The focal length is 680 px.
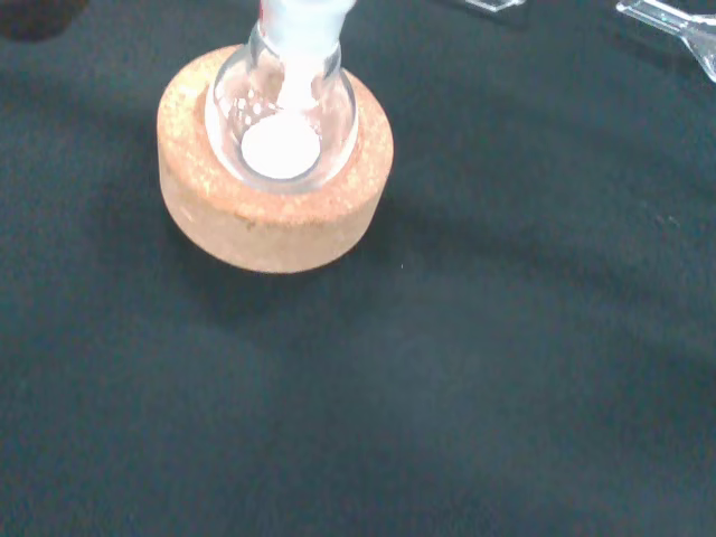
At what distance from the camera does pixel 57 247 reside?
221mm

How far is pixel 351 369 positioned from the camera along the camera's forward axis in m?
0.223

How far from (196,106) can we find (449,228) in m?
0.103

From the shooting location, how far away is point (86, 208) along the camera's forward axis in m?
0.230

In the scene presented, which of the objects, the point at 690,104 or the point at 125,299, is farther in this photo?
the point at 690,104

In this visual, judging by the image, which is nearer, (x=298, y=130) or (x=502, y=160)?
(x=298, y=130)

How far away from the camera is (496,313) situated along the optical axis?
24.7 cm

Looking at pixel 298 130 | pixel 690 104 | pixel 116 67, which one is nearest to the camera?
pixel 298 130

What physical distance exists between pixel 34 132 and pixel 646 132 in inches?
10.11

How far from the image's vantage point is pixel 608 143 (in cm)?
30.7

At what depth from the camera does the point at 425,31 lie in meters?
0.317

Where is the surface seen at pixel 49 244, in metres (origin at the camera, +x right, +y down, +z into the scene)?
(-0.100, -0.008, 0.221)

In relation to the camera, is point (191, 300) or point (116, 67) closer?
point (191, 300)

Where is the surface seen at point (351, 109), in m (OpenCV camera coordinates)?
(-0.003, -0.053, 0.227)

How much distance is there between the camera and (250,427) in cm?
20.6

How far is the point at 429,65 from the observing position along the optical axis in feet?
1.004

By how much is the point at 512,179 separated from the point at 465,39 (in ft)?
0.266

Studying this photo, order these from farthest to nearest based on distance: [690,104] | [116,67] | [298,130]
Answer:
[690,104] → [116,67] → [298,130]

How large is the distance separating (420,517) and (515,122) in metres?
0.176

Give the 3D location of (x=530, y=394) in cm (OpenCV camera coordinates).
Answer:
(5.8, 4.3, 23.4)

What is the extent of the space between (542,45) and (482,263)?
136mm

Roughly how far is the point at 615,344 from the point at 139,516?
0.563 feet

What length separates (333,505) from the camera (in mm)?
200
